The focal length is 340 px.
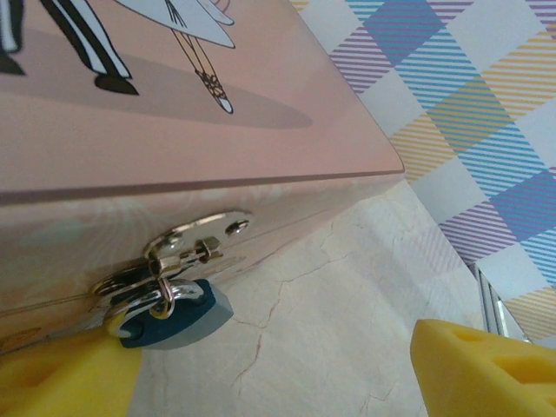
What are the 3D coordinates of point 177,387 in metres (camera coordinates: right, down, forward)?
(-0.035, 0.065, 0.124)

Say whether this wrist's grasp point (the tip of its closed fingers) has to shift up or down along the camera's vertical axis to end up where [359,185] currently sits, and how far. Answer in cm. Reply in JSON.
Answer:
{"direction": "up", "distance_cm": 4.3}

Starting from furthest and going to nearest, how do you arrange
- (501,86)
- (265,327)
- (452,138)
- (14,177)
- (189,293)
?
1. (452,138)
2. (501,86)
3. (265,327)
4. (189,293)
5. (14,177)

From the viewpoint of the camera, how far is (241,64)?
0.089 m

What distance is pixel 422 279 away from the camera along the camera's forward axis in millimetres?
366

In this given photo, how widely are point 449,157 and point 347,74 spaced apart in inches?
8.69

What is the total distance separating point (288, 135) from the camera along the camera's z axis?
85 millimetres

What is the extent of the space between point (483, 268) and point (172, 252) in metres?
0.656

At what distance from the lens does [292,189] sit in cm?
7.4

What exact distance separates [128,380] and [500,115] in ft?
1.964

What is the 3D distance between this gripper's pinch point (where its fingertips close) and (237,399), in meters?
0.065

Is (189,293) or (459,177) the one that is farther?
(459,177)

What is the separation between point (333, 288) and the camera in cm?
23.1

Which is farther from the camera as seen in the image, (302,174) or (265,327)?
(265,327)

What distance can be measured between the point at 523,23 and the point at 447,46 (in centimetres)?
9.3

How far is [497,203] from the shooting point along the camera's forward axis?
547mm

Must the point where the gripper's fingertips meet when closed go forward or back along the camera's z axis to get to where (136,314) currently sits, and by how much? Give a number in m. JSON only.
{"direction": "back", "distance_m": 0.023}

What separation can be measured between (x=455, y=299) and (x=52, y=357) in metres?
0.443

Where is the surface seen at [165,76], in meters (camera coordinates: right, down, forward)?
(-0.020, -0.024, 0.062)

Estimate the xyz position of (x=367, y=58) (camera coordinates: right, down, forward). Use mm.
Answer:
(157, -250, 562)

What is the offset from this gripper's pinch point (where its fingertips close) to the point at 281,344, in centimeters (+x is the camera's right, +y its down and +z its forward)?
(0.3, 3.3, 7.9)

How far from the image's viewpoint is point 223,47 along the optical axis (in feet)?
0.287

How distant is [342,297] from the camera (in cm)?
23.5

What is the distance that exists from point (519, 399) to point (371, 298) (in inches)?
8.41

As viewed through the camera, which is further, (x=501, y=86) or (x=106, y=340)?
(x=501, y=86)

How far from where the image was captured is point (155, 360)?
124 millimetres

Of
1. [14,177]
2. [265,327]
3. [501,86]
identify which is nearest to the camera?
[14,177]
